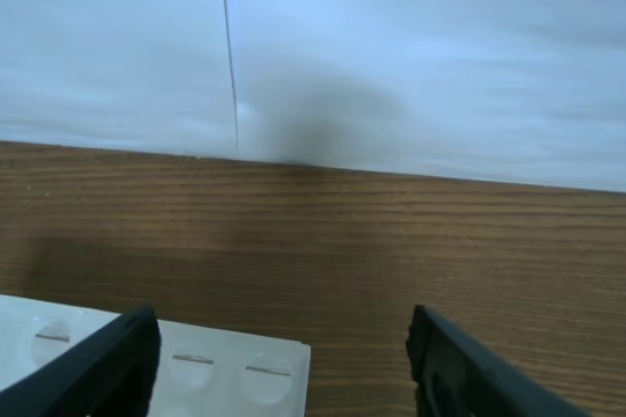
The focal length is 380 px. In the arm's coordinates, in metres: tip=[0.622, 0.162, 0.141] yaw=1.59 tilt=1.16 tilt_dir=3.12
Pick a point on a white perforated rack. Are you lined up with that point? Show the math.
White perforated rack: at (231, 374)
Where the gripper would land if lowered vertically: (280, 366)
Error right in the picture ~ -0.019 m
Error up in the picture ~ -0.005 m
Picture right, in the arm's axes = (cos(yaw), sin(yaw)) = (cos(1.59), sin(1.59)) = (-0.019, 1.000)
Picture up, in the arm's axes = (-sin(yaw), cos(yaw)) = (-1.000, -0.019)
Move = error right * picture right + error up * picture up = -0.019 * (-0.019, 1.000) + (-0.005) * (-1.000, -0.019) = (0.005, -0.019) m
New position = tip + move = (0.622, 0.162) + (0.005, -0.019) = (0.627, 0.143) m
Distance to move = sqrt(0.005**2 + (-0.019)**2) = 0.01965 m
Lined up (within 0.02 m)? 0.01965 < 0.02, so yes
